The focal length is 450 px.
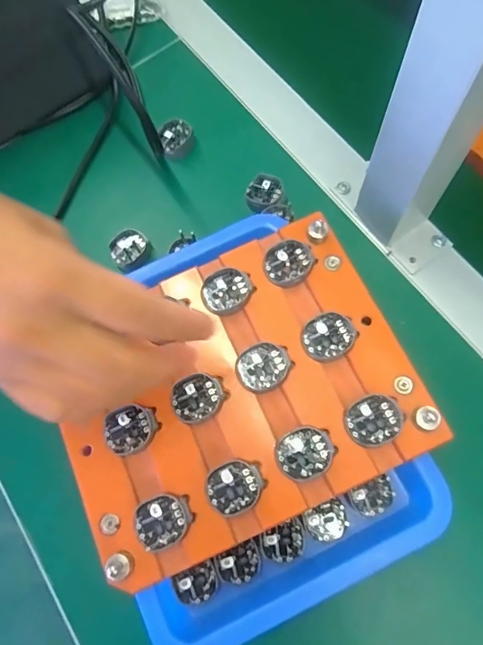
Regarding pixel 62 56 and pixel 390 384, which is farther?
pixel 62 56

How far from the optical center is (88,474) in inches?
9.59

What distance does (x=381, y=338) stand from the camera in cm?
25.1

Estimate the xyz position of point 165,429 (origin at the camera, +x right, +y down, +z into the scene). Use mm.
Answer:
(-42, 59, 250)

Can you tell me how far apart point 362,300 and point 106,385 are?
0.150m

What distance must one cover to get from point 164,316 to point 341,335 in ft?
0.366

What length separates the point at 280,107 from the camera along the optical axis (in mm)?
371

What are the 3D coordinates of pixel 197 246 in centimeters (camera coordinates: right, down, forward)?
(-2.9, -5.0, 30.2)

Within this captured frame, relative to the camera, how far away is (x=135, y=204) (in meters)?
0.363

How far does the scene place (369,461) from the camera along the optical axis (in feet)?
0.769

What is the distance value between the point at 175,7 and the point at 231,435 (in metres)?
0.389

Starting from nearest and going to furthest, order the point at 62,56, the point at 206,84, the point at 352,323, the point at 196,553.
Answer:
1. the point at 196,553
2. the point at 352,323
3. the point at 62,56
4. the point at 206,84

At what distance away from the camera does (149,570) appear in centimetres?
22.8

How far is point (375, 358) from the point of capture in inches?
9.79

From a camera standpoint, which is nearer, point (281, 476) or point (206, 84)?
point (281, 476)

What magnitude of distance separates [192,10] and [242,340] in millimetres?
334

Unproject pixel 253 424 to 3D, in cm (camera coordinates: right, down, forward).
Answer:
(0.6, 5.5, 24.5)

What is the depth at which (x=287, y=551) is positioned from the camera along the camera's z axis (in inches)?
10.03

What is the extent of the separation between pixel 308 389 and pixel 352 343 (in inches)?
1.38

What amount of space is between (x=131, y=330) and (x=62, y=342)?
0.083ft

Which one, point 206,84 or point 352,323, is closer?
point 352,323

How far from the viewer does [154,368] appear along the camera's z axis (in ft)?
0.605

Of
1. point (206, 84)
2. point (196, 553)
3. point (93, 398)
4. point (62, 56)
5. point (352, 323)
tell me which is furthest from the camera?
point (206, 84)
